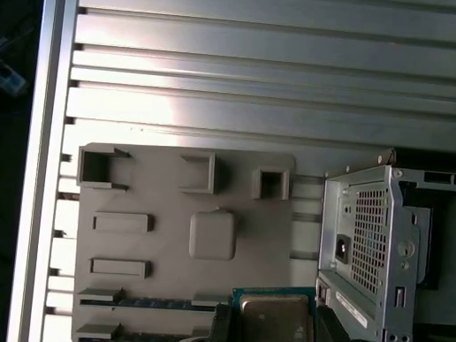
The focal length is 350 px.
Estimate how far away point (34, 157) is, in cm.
36.4
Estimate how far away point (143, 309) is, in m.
0.337
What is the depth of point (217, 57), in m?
0.373
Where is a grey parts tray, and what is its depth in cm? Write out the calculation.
Location: (183, 225)
Opposite edges: (77, 244), (290, 252)
Span in the image = √((290 − 77)² + (252 − 244)²) = 213 px
Actual span ≈ 21.8 cm
Distance from the camera = focal length × actual span / span in the image = 350 × 21.8 / 213 = 35.8 cm
